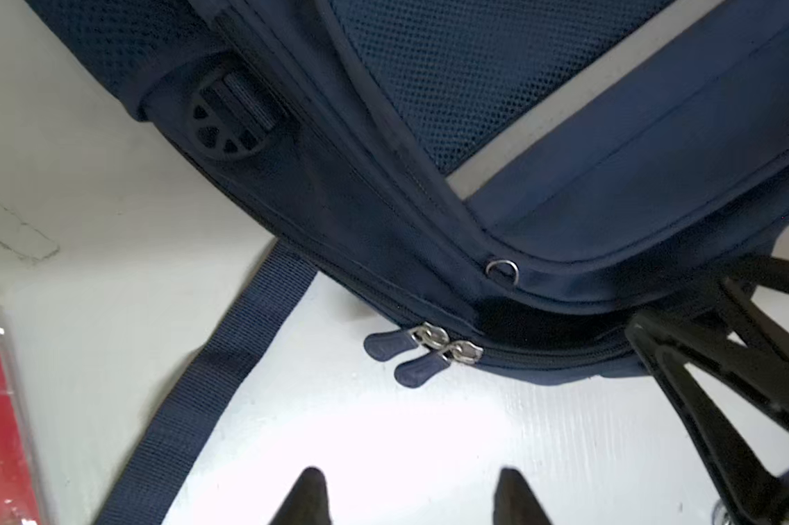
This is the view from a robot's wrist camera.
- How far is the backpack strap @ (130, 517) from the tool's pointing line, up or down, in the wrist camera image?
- 97 mm down
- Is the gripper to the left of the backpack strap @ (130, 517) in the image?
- No
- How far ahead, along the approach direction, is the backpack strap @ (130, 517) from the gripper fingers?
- Approx. 58 mm
